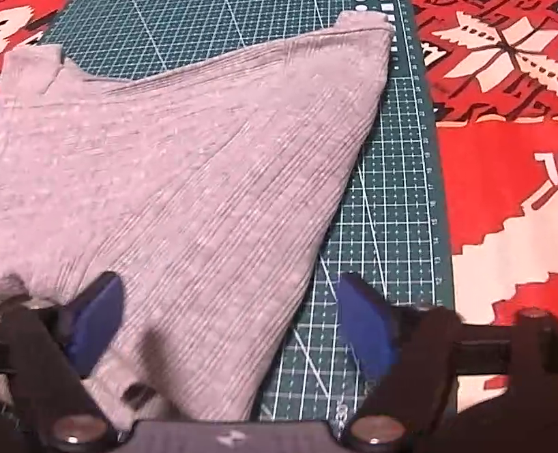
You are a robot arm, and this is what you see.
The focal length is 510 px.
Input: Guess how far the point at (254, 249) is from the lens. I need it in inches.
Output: About 8.2 inches from the camera.
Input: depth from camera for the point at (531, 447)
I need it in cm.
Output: It's 5.2 centimetres away.
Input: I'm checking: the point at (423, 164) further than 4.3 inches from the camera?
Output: yes
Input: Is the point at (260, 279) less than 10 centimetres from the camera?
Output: no
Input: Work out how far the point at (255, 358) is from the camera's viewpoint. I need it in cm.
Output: Depth: 18.4 centimetres.
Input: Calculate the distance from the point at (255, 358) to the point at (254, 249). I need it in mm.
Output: Approximately 46 millimetres.
